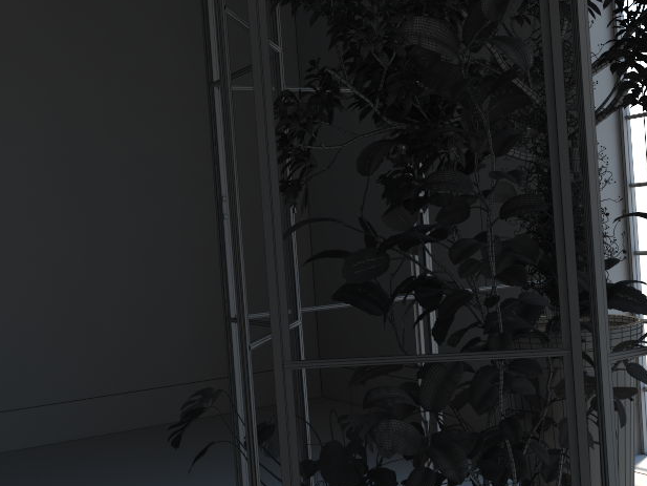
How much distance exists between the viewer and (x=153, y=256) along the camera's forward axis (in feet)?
26.0

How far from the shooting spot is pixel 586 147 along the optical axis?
2.39 m

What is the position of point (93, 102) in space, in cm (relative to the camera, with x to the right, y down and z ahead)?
(-188, -115, 770)

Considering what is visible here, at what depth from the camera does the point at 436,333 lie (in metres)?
3.26

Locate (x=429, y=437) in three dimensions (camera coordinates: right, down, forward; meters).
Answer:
(0.29, 0.53, 2.51)

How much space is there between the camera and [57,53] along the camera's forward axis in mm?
7567

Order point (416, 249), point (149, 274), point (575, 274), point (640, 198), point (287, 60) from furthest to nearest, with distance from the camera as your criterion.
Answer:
point (287, 60), point (149, 274), point (640, 198), point (416, 249), point (575, 274)

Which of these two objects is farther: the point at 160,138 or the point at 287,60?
the point at 287,60

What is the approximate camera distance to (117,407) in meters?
7.73

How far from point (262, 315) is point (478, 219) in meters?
2.37

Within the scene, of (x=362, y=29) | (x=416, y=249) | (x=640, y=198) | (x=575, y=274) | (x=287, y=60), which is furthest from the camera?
(x=287, y=60)

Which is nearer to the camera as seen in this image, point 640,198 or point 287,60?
point 640,198

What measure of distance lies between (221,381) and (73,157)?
7.47 ft

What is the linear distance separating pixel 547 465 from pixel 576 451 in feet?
1.95

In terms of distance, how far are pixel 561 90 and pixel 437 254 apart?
14.9 ft

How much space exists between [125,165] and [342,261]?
6.61 feet

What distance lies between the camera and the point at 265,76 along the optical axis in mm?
2541

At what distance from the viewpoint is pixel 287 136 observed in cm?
309

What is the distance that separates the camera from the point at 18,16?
743 centimetres

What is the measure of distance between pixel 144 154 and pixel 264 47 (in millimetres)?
5516

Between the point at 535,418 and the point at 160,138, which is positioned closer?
the point at 535,418

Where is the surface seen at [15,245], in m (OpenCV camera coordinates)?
(-2.40, 0.02, 7.37)

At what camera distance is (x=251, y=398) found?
2997mm
